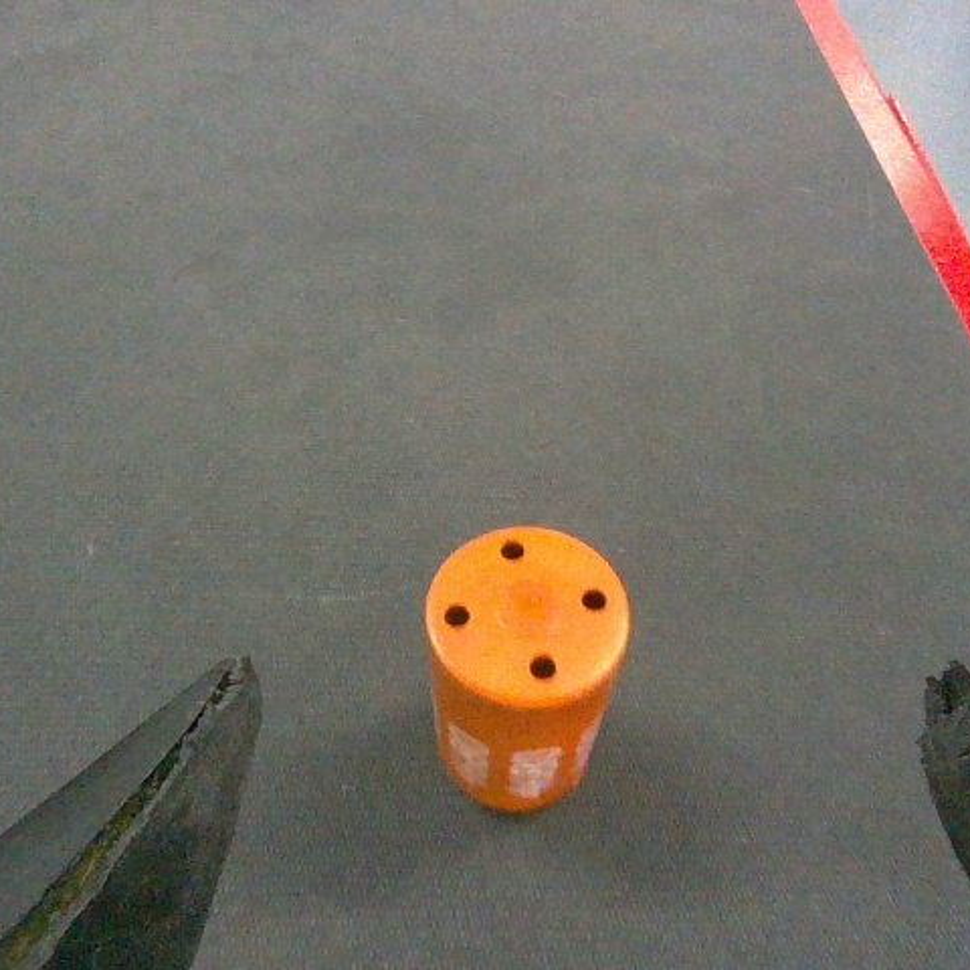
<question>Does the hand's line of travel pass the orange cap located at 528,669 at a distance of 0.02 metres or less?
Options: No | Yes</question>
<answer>No</answer>
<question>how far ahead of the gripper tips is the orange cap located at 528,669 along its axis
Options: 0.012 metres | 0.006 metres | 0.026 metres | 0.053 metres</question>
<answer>0.053 metres</answer>
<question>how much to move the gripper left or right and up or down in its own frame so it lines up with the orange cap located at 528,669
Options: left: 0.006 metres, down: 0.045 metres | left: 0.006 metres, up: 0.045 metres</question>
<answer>left: 0.006 metres, down: 0.045 metres</answer>
